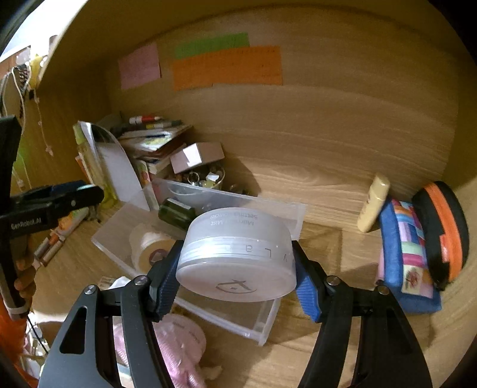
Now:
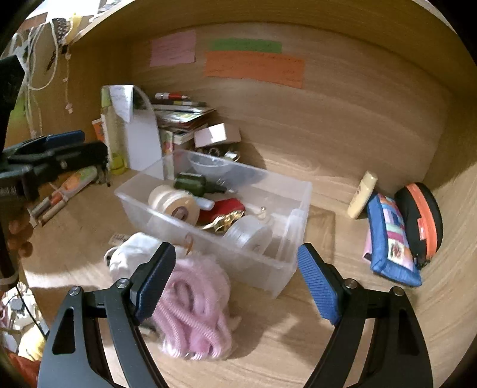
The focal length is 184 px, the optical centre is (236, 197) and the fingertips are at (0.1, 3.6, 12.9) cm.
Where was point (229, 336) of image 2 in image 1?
out of view
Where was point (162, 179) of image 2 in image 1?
[148, 210]
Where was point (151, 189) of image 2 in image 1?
[131, 229]
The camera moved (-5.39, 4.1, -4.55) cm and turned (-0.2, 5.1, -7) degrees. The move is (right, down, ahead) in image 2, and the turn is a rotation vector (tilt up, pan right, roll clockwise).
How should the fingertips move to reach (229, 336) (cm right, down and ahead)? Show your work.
Match in image 1: out of view, so can't triangulate
Depth by eye: about 13.8 cm
Right of the camera: about -0.7 cm
Down from the camera: about 13.3 cm
From the fingertips = (right, down, depth) - fingertips = (-0.7, 13.3, 13.8) - (0.1, 3.6, 12.9) = (-0.8, 9.7, 0.9) cm
If I closed now, would that point be between the fingertips? no
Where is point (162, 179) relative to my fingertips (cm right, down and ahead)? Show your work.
Match in image 1: (148, 210)
Lens distortion: too large to triangulate
Depth by eye: about 32.4 cm
Right of the camera: about -13.7 cm
Down from the camera: about -3.4 cm
From the fingertips = (right, down, depth) - fingertips = (-13.7, -3.4, 32.4) - (0.1, 3.6, 12.9) = (-13.8, -7.0, 19.5) cm
If I closed now, would that point be between the fingertips? no
